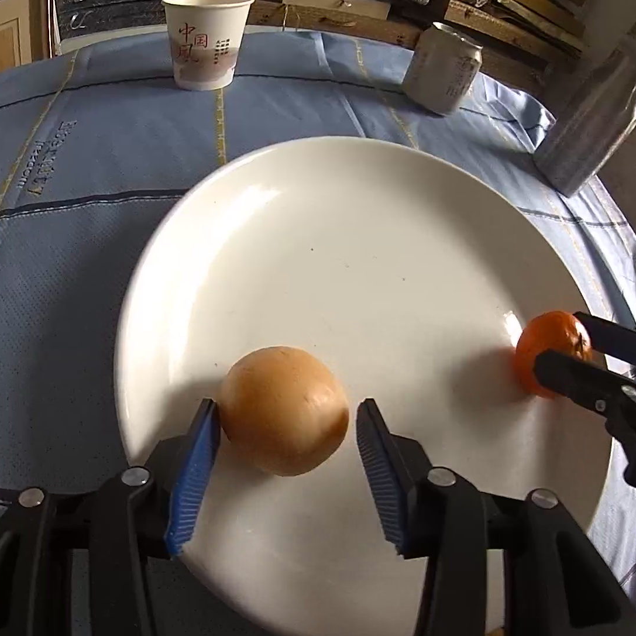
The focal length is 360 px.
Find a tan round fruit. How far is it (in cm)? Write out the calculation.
Pixel: (281, 403)
Endpoints: (241, 358), (323, 461)
Apparent size = sqrt((323 - 241)^2 + (461 - 358)^2) = 132 px
True size ≈ 4.3 cm
Distance = focal length * true size / apparent size = 360 * 4.3 / 132 = 11.7 cm
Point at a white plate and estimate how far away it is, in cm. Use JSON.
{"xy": [368, 255], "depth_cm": 18.5}
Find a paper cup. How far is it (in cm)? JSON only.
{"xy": [206, 23], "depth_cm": 19.3}
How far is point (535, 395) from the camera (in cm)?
16.4
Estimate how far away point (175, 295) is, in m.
0.138
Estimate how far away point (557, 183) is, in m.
0.291
